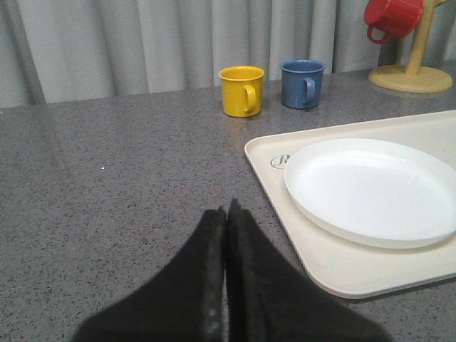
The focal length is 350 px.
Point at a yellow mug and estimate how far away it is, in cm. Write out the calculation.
Location: (241, 80)
Opposite edges: (221, 91), (261, 91)
Apparent size = 261 - 221 = 40 px
Actual size ≈ 6.7 cm
Depth = focal length · actual size / apparent size = 350 · 6.7 / 40 = 58.6 cm
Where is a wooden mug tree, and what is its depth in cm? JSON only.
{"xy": [412, 78], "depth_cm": 70.1}
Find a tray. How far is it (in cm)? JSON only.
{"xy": [350, 270], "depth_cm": 29.8}
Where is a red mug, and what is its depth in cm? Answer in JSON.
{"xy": [396, 17], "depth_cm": 61.9}
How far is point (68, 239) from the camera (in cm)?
34.6
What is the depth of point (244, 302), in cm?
7.3
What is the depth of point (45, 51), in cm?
63.9
